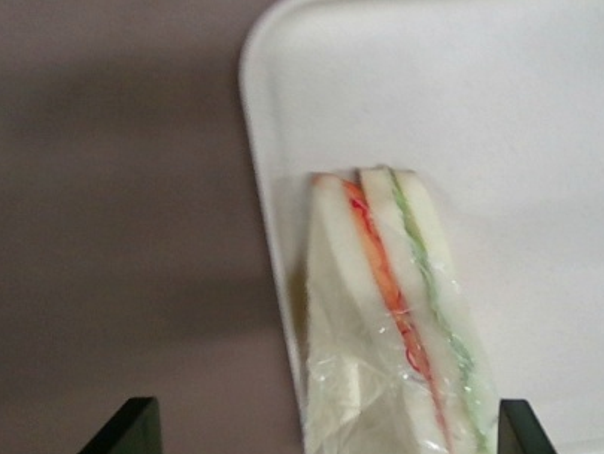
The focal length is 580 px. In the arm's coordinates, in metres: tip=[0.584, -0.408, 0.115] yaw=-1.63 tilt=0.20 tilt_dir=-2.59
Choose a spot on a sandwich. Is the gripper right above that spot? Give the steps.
Sandwich: at (395, 350)
Spot straight below the gripper: (323, 276)
Offset right in the image ≈ 0.025 m
Offset up in the image ≈ -0.013 m
Image right, in the arm's axes = (cos(yaw), sin(yaw)) = (cos(-1.63), sin(-1.63)) = (-0.059, -0.998)
Image up, in the arm's axes = (-sin(yaw), cos(yaw)) = (0.998, -0.059)
Move = offset right * image right + offset up * image up = 0.025 * (-0.059, -0.998) + (-0.013) * (0.998, -0.059) = (-0.014, -0.024) m
New position = tip + move = (0.584, -0.408) + (-0.014, -0.024) = (0.570, -0.432) m
Length of the move = sqrt((-0.014)^2 + (-0.024)^2) = 0.028 m
Lined up (within 0.02 m)? 0.028 >= 0.02, so no
